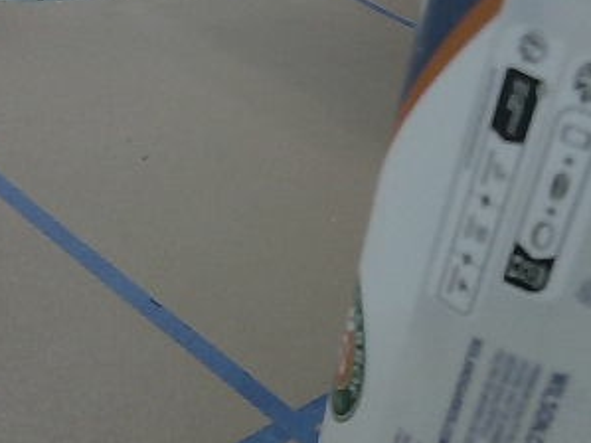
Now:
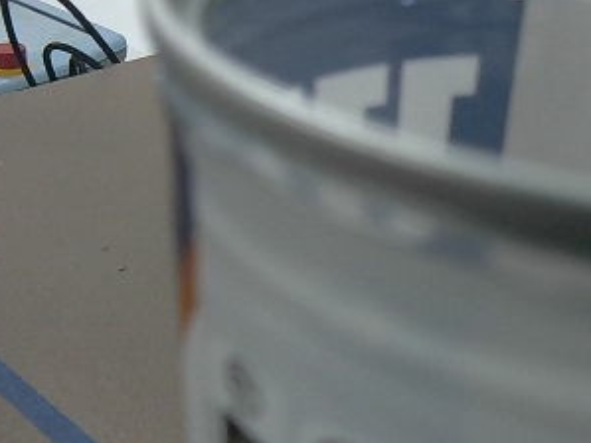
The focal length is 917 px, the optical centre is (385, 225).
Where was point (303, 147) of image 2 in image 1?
moved
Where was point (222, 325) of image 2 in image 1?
moved
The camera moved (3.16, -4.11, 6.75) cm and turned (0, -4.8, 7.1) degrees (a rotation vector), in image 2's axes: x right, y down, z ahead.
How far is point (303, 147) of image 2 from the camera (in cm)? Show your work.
Same point in image 1: it moved, so can't triangulate
Estimated depth: about 9.5 cm
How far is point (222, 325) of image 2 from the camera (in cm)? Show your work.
Same point in image 1: it moved, so can't triangulate
Estimated depth: about 10.3 cm
